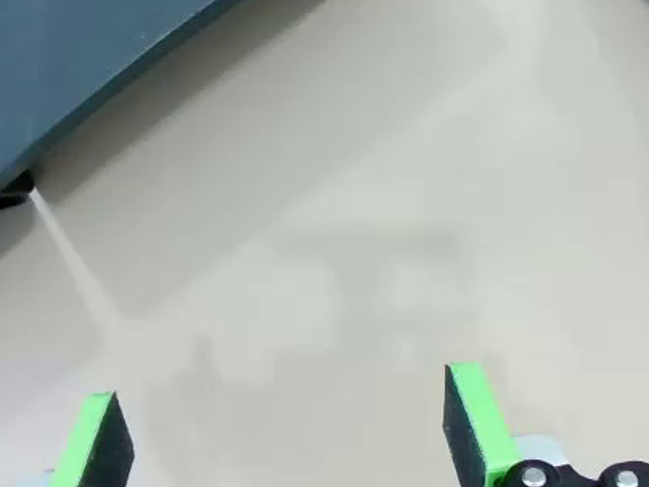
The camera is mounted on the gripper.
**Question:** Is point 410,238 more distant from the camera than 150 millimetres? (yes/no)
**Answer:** yes

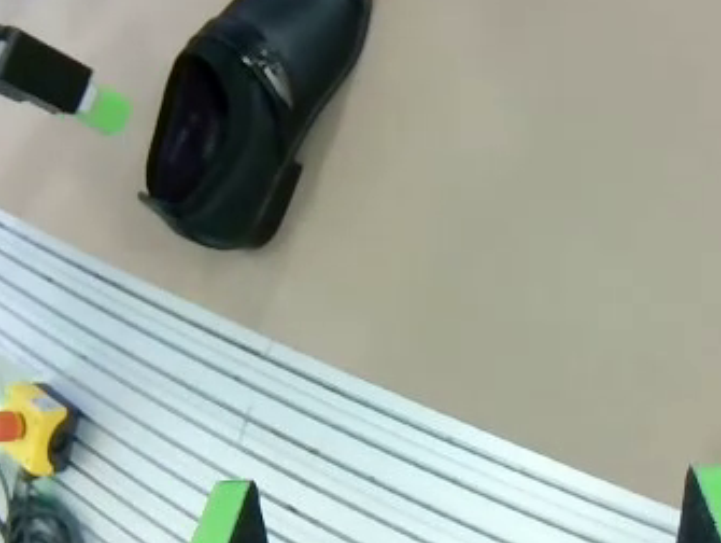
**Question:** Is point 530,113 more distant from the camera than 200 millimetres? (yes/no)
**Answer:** yes

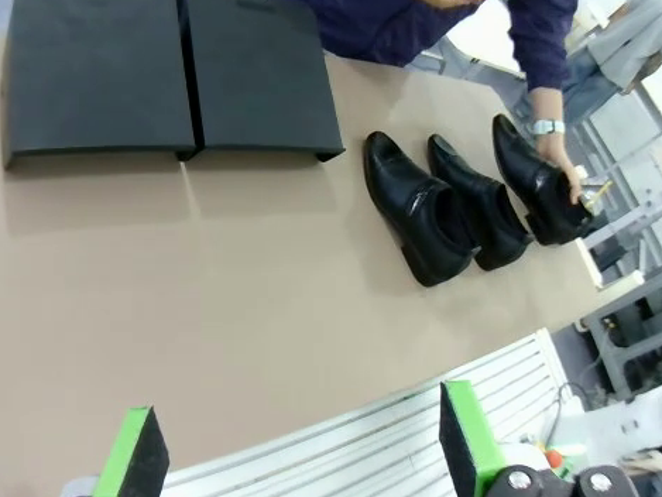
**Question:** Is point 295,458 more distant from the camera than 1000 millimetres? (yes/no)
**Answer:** no

